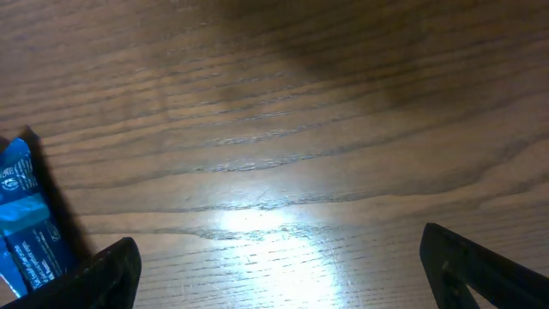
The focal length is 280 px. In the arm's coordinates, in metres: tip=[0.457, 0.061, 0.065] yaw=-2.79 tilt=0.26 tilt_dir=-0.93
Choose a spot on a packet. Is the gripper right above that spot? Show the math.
Packet: at (21, 223)
Spot straight below the gripper: (281, 190)
Error right in the picture ≈ -0.157 m
Error up in the picture ≈ -0.022 m
Picture right, in the arm's axes = (cos(yaw), sin(yaw)) = (cos(-2.79), sin(-2.79)) = (-0.939, -0.344)
Picture up, in the arm's axes = (-sin(yaw), cos(yaw)) = (0.344, -0.939)
Move = error right · picture right + error up · picture up = -0.157 · (-0.939, -0.344) + (-0.022) · (0.344, -0.939) = (0.140, 0.075) m
New position = tip + move = (0.457, 0.061) + (0.140, 0.075) = (0.597, 0.136) m
Length of the move = √(0.140² + 0.075²) = 0.159 m
Lined up (within 0.02 m)? 0.159 ≥ 0.02, so no
